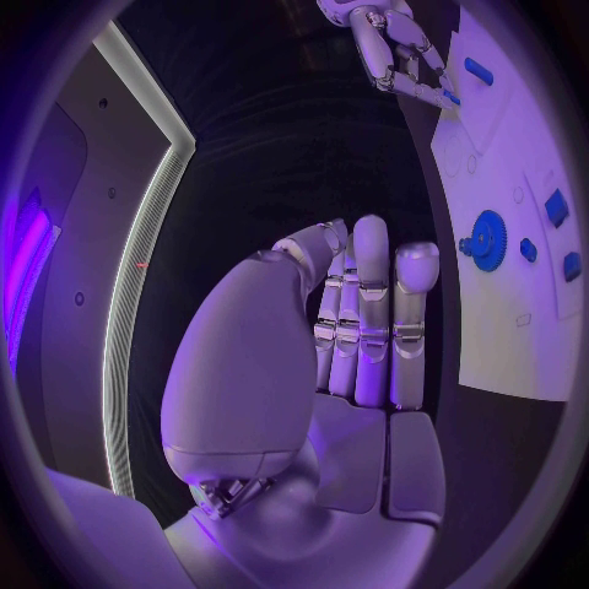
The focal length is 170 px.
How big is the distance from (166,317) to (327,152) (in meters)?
1.16

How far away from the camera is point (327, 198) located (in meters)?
0.69

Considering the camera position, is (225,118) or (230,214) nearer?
(230,214)

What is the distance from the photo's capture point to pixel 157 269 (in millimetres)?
901

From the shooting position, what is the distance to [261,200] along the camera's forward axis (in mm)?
788

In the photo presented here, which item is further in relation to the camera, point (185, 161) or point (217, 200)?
point (185, 161)

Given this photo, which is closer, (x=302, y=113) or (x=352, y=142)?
(x=352, y=142)

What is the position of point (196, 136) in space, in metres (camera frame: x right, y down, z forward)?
(-1.079, -1.361, 1.264)

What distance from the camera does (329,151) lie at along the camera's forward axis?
0.76 metres

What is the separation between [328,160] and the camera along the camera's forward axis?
29.31 inches

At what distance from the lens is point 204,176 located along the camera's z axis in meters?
1.04

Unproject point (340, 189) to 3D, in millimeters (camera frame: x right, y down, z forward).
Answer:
(198, -388, 685)

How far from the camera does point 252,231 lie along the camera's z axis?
2.466 ft

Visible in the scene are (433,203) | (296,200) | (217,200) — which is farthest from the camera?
(217,200)

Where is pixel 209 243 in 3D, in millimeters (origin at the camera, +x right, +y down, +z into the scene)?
(-485, -226, 816)

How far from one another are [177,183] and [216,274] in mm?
1083

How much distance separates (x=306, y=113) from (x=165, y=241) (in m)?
1.25

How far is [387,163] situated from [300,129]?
22.96 inches

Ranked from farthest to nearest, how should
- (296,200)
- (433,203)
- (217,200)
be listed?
(217,200)
(296,200)
(433,203)

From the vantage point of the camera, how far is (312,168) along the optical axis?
0.76 m

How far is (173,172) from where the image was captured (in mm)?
1106

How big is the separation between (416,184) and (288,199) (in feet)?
2.05

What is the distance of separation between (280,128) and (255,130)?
228 mm
